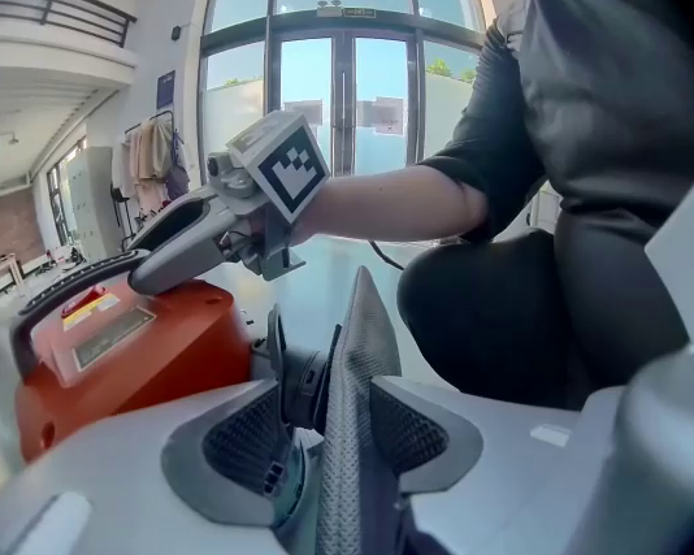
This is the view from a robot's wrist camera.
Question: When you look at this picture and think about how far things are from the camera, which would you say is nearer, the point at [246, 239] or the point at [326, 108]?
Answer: the point at [246, 239]

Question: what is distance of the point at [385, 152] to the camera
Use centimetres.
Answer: 190 cm

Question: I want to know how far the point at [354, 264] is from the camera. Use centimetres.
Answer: 137 cm

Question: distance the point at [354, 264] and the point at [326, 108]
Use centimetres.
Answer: 172 cm

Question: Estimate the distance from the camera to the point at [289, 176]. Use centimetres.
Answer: 14 cm

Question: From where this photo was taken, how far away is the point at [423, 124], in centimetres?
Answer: 174 cm

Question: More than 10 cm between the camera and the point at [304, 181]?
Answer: yes

